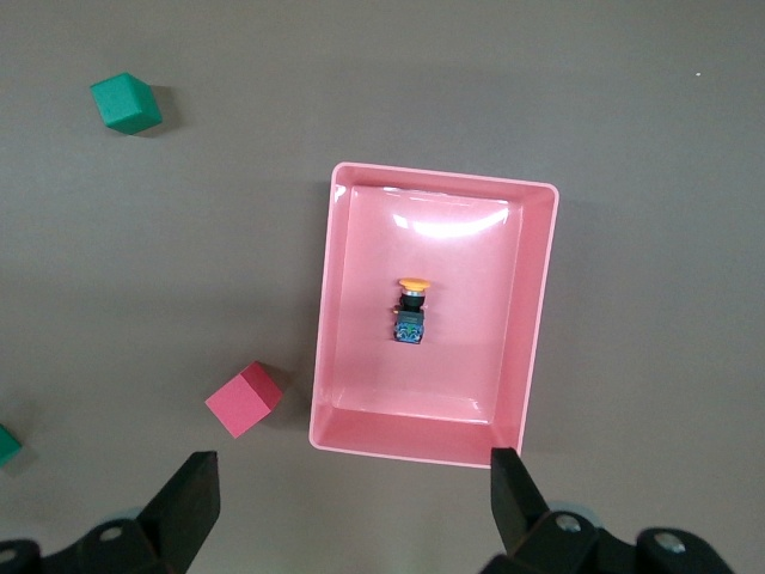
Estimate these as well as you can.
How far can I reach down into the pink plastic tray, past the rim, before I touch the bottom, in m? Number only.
0.09
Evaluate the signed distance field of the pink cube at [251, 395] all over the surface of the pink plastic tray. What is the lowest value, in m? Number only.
0.05
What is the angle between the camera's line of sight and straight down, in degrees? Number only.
8
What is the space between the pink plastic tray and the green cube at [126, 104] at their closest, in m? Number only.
0.24
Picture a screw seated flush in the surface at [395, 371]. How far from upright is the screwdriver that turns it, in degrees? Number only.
0
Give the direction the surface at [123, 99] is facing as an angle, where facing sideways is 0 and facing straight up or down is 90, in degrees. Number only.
90
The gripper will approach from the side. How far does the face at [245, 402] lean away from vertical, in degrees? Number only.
88
